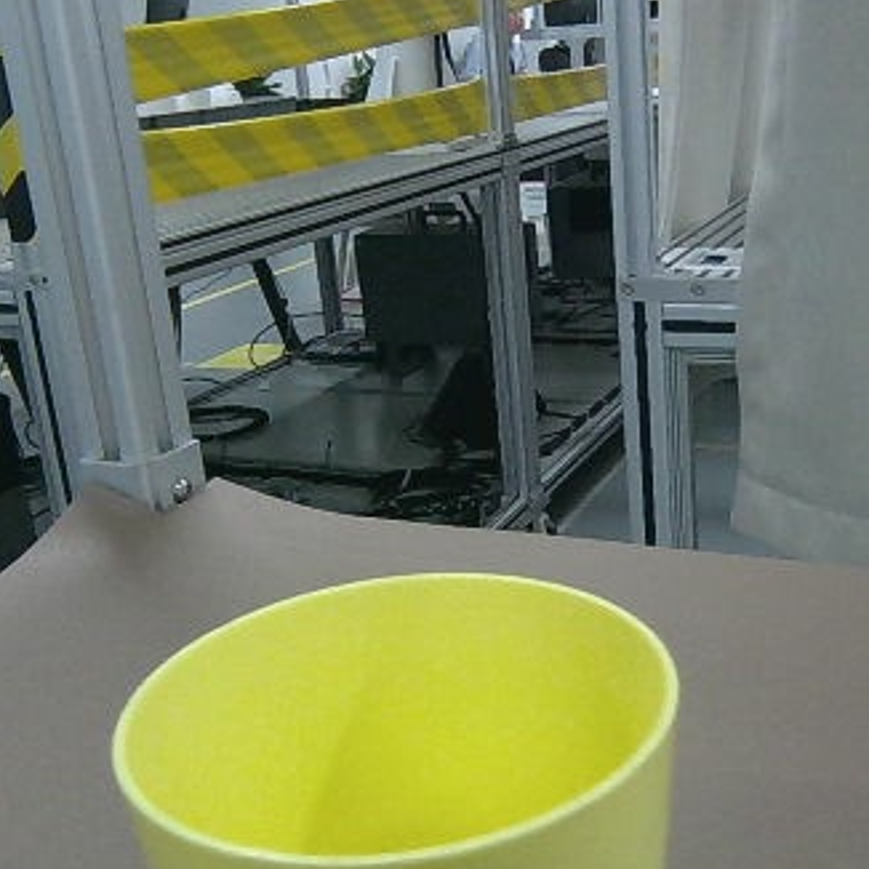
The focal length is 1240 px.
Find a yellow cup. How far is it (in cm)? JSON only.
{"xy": [395, 785], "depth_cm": 20.6}
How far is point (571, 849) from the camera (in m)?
0.147
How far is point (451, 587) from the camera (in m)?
0.201
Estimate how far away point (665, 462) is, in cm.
104.7
